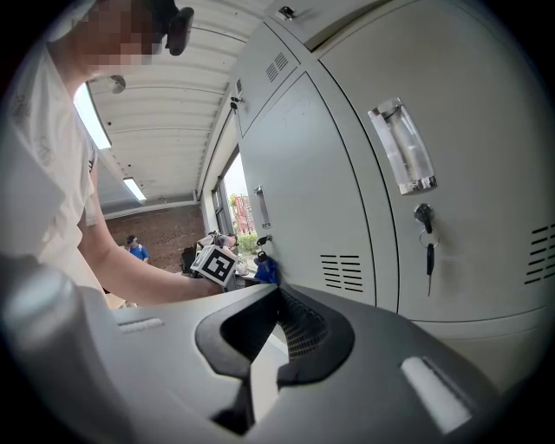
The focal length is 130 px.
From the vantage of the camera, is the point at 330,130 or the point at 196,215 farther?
the point at 196,215

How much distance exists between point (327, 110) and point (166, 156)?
304.2cm

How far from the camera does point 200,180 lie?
124.47 inches

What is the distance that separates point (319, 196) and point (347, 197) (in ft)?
0.147

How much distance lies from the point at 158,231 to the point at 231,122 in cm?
415.7

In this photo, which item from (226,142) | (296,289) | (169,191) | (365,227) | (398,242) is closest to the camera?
(296,289)

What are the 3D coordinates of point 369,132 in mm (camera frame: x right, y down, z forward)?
(107, -102, 119)

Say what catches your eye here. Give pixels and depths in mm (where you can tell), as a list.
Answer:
- clear holder (404, 147)
- cloth (265, 270): 322 mm

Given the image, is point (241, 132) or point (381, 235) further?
point (241, 132)

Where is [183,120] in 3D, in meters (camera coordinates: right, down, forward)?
(-1.410, -1.447, 1.404)

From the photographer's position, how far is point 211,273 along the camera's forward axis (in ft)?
0.748

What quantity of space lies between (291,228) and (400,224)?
18.0 cm

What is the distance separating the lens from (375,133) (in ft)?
0.378

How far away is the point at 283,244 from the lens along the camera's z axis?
28.8cm

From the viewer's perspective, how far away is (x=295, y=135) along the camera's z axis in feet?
0.679

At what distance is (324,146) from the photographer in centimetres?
17.1

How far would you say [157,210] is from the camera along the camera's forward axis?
3.376m

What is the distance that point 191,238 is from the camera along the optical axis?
397.7 cm
